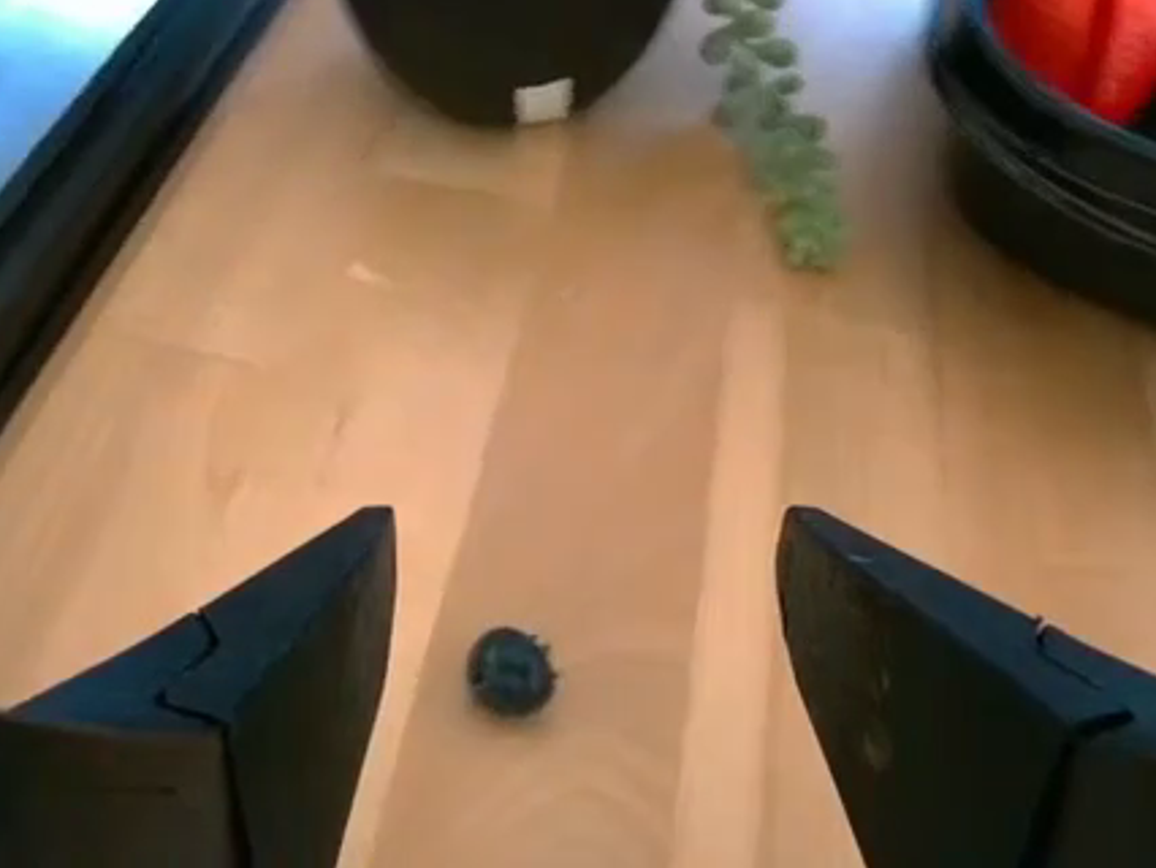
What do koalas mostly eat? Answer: Koalas mostly eat eucalyptus leaves.
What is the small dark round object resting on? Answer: It is resting on a wooden surface.
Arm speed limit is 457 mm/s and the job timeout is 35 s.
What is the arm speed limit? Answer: The arm speed limit is 457 mm/s.
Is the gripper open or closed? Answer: The gripper is open.
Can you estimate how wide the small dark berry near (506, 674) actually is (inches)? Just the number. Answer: 0.6
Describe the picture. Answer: Two dark gripper fingers reach over a wooden surface with a small dark round object between them, and a trailing green plant, a dark container and a black container holding something red farther back.
